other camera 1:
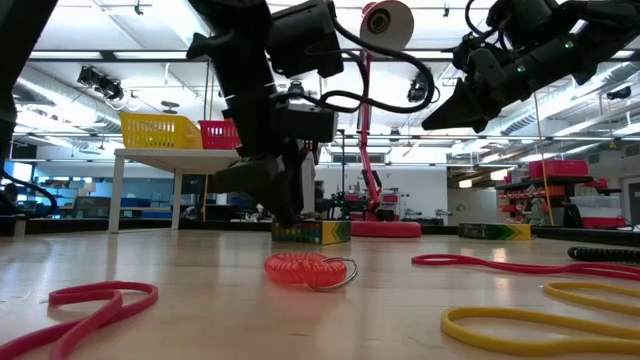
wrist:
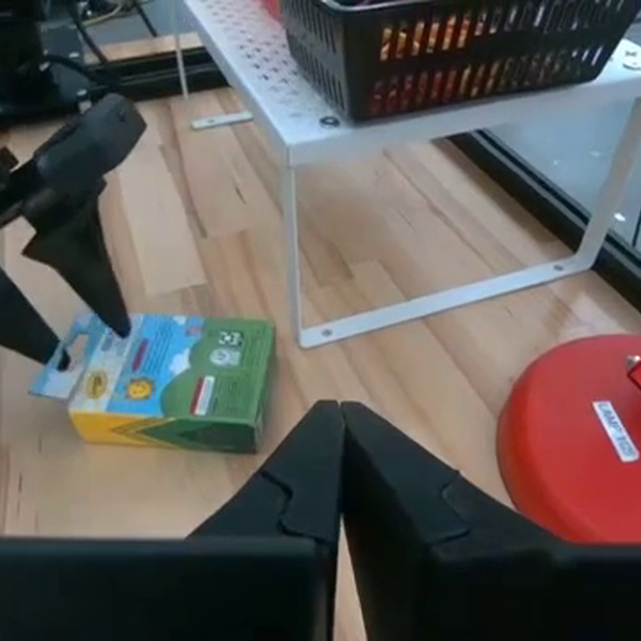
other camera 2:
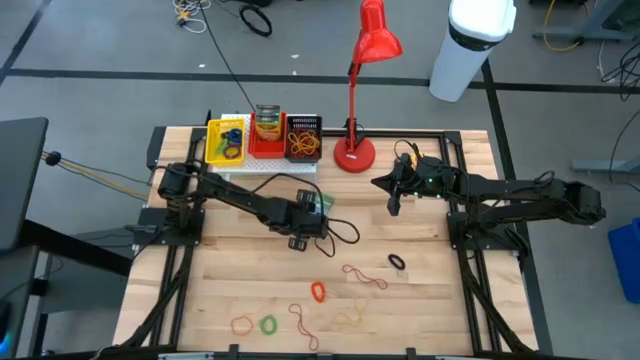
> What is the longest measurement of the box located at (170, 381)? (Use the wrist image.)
12 cm.
